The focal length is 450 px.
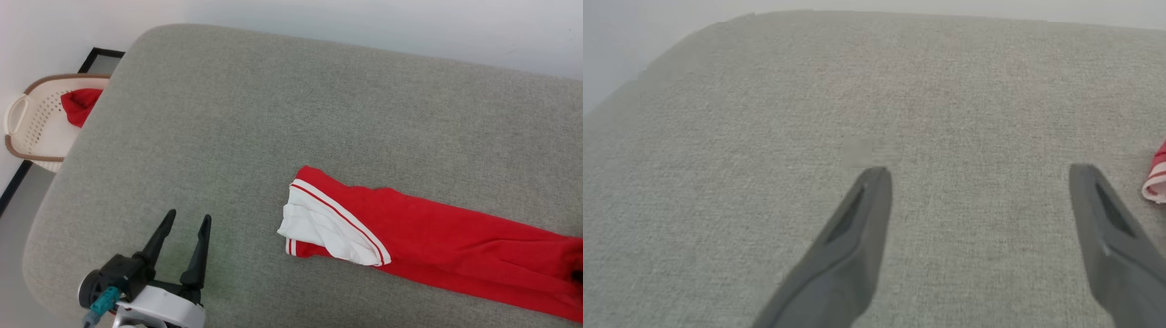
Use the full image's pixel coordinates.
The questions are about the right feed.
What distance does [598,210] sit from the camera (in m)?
0.29

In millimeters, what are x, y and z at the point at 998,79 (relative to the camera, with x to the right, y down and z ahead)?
(90, -62, 319)

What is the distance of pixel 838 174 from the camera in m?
0.28

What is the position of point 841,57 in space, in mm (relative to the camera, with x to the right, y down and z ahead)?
(-28, -89, 381)

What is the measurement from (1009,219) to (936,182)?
47 millimetres

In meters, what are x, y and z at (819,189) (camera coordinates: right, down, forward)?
(-0.030, 0.013, 0.269)

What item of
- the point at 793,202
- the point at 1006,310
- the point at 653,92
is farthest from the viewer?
the point at 653,92

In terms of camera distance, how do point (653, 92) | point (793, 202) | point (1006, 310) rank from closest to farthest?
point (1006, 310), point (793, 202), point (653, 92)

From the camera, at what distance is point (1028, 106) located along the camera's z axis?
290 millimetres

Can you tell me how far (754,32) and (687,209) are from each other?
0.23 meters

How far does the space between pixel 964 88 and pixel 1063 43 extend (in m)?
0.11

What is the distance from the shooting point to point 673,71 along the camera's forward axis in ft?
1.35

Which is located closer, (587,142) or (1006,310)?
(1006,310)

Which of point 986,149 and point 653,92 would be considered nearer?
point 986,149

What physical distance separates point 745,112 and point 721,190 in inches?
3.00

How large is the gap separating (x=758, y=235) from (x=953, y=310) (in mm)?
108

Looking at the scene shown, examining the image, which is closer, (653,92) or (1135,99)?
(1135,99)

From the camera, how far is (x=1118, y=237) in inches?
2.85

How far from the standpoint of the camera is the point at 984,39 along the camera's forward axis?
36.9 centimetres

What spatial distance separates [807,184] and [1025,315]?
140 mm

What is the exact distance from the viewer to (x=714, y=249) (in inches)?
9.92

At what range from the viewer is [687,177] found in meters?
0.30

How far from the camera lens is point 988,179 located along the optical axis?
0.823ft
